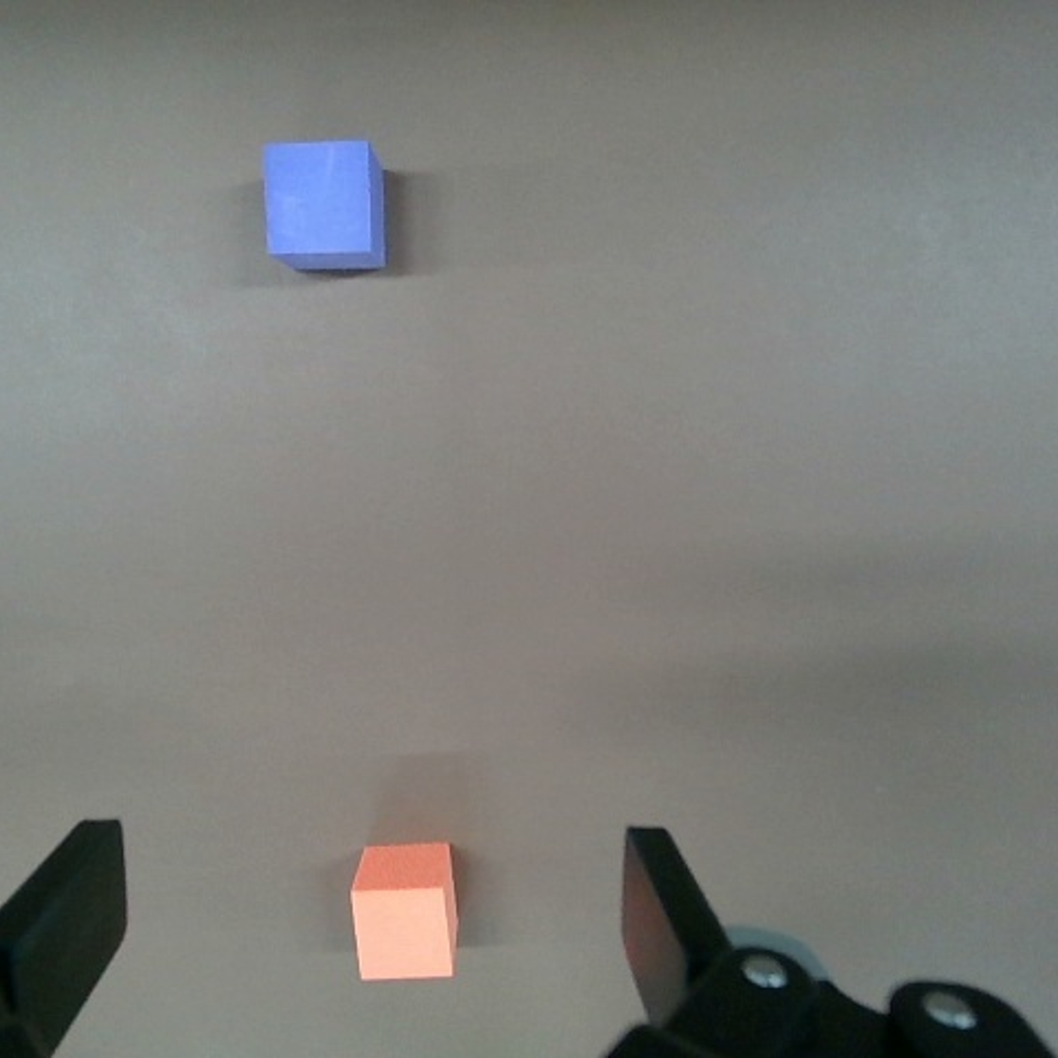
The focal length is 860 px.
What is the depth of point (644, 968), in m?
0.130
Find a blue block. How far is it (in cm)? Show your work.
Position in the image: (322, 186)
Endpoints: (325, 142), (325, 270)
Apparent size = 270 - 142 = 128 px
Actual size ~ 7.0 cm
Depth = focal length * actual size / apparent size = 860 * 7.0 / 128 = 47.0 cm
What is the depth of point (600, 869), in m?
0.591
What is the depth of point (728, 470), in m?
0.542
